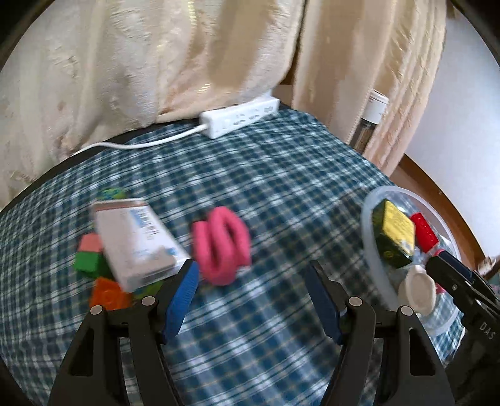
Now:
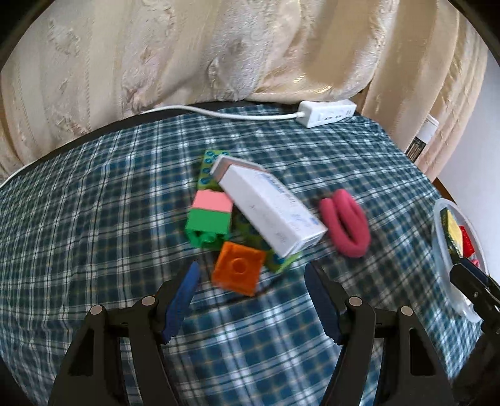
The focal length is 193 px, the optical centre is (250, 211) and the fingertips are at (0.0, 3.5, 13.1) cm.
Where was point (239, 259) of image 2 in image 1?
[107, 291]
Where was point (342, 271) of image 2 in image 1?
[209, 299]
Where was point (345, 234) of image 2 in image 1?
[211, 260]
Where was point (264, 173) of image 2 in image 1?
[137, 207]
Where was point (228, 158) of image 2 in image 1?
[100, 202]
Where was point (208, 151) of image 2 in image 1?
[104, 192]
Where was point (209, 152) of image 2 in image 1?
[104, 192]
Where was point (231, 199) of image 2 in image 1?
[102, 240]
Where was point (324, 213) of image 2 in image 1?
[195, 238]
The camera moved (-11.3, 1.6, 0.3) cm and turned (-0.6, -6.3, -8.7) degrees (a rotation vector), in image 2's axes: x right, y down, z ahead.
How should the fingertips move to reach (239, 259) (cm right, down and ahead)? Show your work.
Match in image 1: (107, 291)
Lens distortion: too large to triangulate
Estimated depth ≈ 13.5 cm
Right of the camera = (x − centre x) × depth ÷ focal length = (239 − 250) × 13.5 ÷ 193 = -0.8 cm
Down from the camera = (y − centre y) × depth ÷ focal length = (259 − 211) × 13.5 ÷ 193 = 3.4 cm
Offset = (right, down, depth) − fingertips = (-0.8, 3.4, 13.5) − (0.0, 3.5, 13.1) = (-0.8, -0.1, 0.4) cm
Would closing now pinch that exact spot? yes
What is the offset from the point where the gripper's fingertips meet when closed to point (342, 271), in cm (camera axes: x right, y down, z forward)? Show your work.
Match in image 1: (209, 299)
Lens distortion: too large to triangulate
Estimated depth ≈ 15.9 cm
Right of the camera ≈ 8.5 cm
Down from the camera ≈ 5.6 cm
Offset = (right, down, depth) − fingertips = (8.5, 5.6, 15.9) − (0.0, 3.5, 13.1) = (8.5, 2.1, 2.8) cm
Would closing now pinch that exact spot? no
